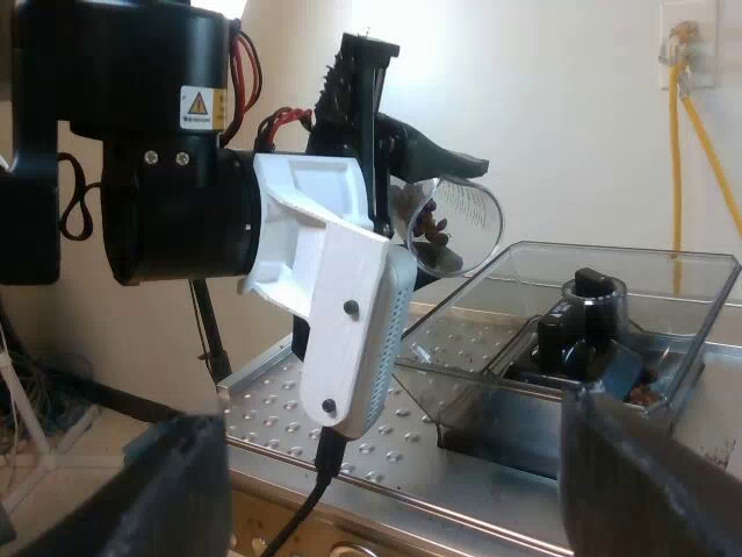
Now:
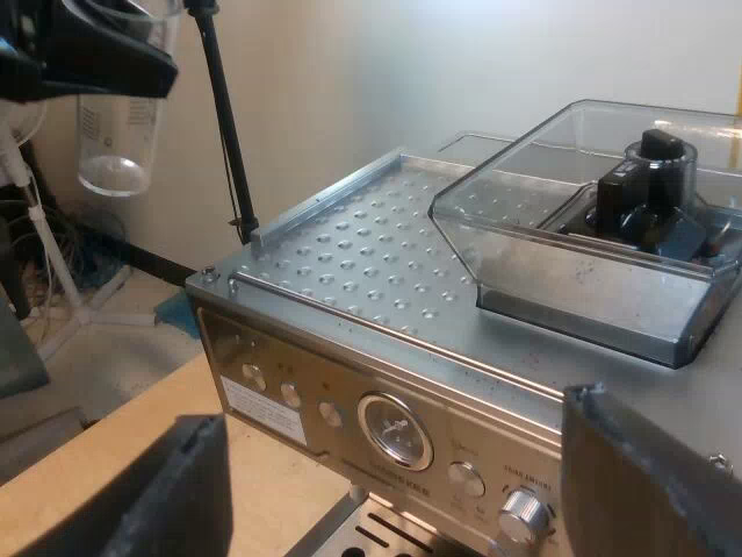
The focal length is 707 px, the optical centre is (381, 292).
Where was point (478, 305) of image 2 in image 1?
[439, 445]
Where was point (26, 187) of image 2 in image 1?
out of view
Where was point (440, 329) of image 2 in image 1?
[404, 472]
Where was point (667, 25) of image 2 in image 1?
[599, 151]
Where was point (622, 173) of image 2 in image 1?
[559, 314]
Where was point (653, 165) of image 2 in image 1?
[587, 302]
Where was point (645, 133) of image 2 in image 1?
[577, 273]
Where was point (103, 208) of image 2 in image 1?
[71, 349]
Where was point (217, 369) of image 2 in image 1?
hidden
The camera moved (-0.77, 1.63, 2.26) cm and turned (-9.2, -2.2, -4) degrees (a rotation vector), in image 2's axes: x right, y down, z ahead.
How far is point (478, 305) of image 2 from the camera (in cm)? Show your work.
In image 1: (439, 445)
Lens distortion: small
Without the rotation = (439, 445) rotated by (9.2, 2.2, 4) degrees = (458, 334)
Shift in y = 334 - 305 = 29 px
Pixels from centre = 334 - 292 = 42 px
Depth = (focal length * move down - pixels from centre * move ahead) / shift = (707 * 1.63 - 42 * 2.26) / 29 = (1152.41 - 94.92) / 29 = 1057.49 / 29 = 36.5 cm
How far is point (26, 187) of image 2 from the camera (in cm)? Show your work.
In image 1: out of view, so can't triangulate
Estimated depth: about 228.9 cm
